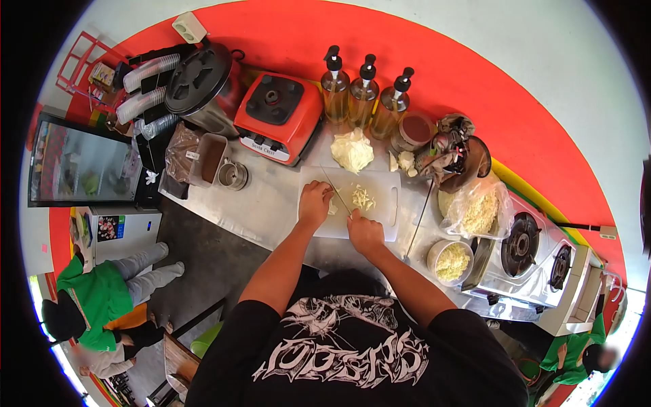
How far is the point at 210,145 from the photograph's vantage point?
59.1cm

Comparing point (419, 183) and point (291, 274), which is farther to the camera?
point (419, 183)

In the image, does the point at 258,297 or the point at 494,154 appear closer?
the point at 258,297

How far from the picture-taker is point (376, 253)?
503mm

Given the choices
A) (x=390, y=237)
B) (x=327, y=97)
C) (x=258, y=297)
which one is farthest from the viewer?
(x=390, y=237)

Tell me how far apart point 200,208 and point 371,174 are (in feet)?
1.959

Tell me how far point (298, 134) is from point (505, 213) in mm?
635

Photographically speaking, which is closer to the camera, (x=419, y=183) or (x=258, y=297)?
(x=258, y=297)

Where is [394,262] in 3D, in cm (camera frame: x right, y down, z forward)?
(13.5, 13.6, 48.0)

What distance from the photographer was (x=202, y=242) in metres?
1.446

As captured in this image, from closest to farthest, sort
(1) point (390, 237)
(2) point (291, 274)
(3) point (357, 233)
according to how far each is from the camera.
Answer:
1. (2) point (291, 274)
2. (3) point (357, 233)
3. (1) point (390, 237)

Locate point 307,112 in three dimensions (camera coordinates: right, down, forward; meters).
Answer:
(-0.077, -0.232, 0.475)

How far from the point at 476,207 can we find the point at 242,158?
2.561 ft

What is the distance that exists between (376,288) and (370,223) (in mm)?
197

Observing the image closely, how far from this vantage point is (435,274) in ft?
1.760

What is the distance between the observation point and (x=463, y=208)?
1.533 ft

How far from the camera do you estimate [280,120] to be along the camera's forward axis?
458 millimetres

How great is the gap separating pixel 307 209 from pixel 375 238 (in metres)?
0.186

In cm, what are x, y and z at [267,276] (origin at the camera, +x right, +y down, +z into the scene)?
(-12.8, 12.8, 34.9)

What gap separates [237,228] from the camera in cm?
64.8

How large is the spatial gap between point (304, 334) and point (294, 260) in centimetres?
17.7

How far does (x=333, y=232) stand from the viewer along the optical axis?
0.605m

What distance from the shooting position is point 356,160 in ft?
1.821
